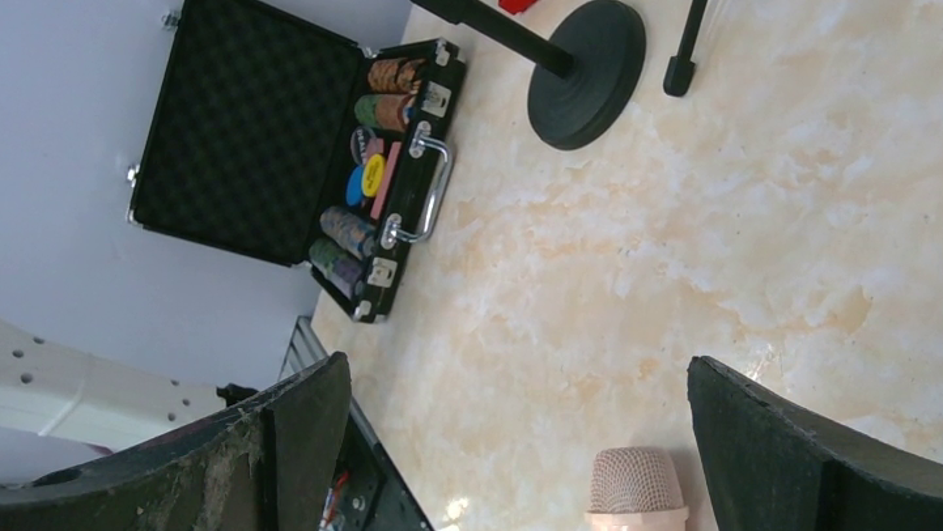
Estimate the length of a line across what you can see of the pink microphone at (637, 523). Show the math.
True size ≈ 4.3 cm
Edges: (590, 523), (684, 523)
Size in the image = 684 - 590 = 94 px
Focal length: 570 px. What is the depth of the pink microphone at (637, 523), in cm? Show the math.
Distance from the camera = focal length × true size / size in the image = 570 × 4.3 / 94 = 26.1 cm
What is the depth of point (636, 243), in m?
0.348
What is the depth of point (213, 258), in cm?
76.1
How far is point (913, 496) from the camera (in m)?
0.063
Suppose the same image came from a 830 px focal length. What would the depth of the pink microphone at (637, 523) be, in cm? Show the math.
Distance from the camera = focal length × true size / size in the image = 830 × 4.3 / 94 = 38.0 cm
